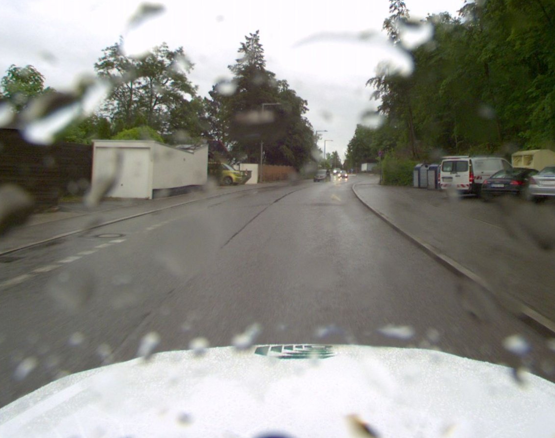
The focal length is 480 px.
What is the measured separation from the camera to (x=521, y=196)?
18.1 metres

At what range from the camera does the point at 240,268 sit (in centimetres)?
736

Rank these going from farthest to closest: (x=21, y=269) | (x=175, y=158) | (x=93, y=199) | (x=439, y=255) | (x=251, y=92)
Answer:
(x=251, y=92) → (x=175, y=158) → (x=93, y=199) → (x=439, y=255) → (x=21, y=269)

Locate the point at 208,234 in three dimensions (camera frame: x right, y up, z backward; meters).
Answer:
(-1.52, -0.31, -10.72)

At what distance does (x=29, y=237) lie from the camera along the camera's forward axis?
10.0 meters

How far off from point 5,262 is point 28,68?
33931mm

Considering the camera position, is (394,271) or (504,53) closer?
(394,271)

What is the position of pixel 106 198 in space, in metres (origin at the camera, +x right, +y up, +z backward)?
(-6.97, 0.86, -19.63)

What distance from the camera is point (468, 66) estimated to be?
105 ft

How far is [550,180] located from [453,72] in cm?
1973

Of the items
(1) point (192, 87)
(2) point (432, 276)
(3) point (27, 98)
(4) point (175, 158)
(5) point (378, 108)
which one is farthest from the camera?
(1) point (192, 87)

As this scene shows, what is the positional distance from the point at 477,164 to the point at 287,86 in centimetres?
5108

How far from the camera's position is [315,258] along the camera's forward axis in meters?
8.02

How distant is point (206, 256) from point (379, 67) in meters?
37.8

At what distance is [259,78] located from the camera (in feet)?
203

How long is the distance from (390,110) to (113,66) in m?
28.9

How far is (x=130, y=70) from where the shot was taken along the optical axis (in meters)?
48.3

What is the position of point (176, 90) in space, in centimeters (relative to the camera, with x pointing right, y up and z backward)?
(-1017, 1296, -4732)

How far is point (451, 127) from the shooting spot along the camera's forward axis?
143ft

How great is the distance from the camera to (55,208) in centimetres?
1497

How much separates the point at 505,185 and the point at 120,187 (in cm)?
1630

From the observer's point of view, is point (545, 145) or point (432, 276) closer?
point (432, 276)

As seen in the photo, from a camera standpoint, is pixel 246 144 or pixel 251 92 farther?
pixel 246 144
